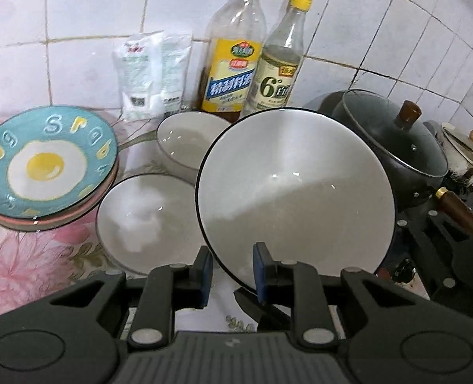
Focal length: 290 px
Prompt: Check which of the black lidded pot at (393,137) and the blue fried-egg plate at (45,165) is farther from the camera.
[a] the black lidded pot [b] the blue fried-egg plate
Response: [a] the black lidded pot

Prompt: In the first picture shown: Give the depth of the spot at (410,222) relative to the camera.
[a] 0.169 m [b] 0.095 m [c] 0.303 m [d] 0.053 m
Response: [a] 0.169 m

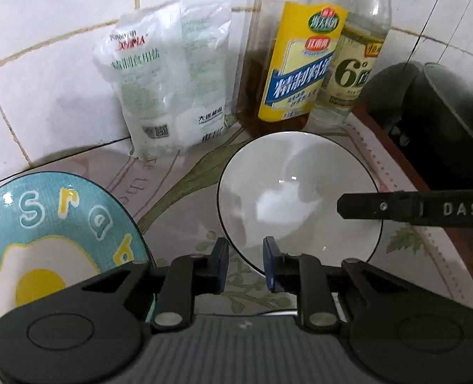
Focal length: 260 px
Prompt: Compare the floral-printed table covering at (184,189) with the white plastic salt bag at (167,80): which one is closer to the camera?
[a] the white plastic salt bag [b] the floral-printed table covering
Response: [a] the white plastic salt bag

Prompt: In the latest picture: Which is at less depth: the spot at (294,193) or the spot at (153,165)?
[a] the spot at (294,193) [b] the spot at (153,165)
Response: [a] the spot at (294,193)

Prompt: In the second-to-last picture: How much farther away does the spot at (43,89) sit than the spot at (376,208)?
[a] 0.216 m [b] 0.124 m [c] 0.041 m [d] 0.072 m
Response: [a] 0.216 m

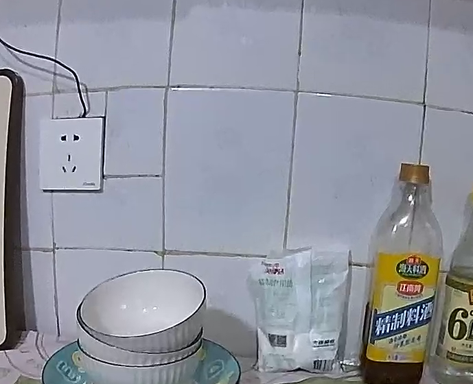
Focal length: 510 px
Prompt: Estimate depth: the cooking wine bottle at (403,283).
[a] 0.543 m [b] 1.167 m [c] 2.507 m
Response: [a] 0.543 m

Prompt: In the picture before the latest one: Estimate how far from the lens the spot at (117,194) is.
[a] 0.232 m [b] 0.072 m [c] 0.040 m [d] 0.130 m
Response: [a] 0.232 m

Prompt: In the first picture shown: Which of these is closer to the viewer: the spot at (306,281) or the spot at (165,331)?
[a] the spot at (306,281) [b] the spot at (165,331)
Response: [b] the spot at (165,331)

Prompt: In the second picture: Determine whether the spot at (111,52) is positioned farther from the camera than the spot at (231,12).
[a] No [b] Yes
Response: [a] No

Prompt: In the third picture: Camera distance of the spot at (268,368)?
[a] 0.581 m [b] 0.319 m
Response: [a] 0.581 m

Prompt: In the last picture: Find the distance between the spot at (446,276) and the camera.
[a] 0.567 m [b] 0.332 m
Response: [a] 0.567 m

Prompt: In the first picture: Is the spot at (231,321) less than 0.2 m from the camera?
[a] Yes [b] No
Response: [b] No

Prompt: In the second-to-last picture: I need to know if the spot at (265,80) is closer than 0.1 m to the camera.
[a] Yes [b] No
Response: [b] No

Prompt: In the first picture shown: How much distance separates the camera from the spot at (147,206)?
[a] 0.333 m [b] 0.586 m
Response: [a] 0.333 m

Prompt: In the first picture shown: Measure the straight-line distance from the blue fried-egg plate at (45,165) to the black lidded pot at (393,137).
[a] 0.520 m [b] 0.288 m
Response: [a] 0.520 m

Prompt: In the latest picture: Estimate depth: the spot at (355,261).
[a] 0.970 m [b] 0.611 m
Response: [b] 0.611 m

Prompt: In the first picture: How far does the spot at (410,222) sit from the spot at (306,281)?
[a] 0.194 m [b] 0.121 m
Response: [b] 0.121 m

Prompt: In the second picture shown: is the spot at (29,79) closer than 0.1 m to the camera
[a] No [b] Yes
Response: [a] No

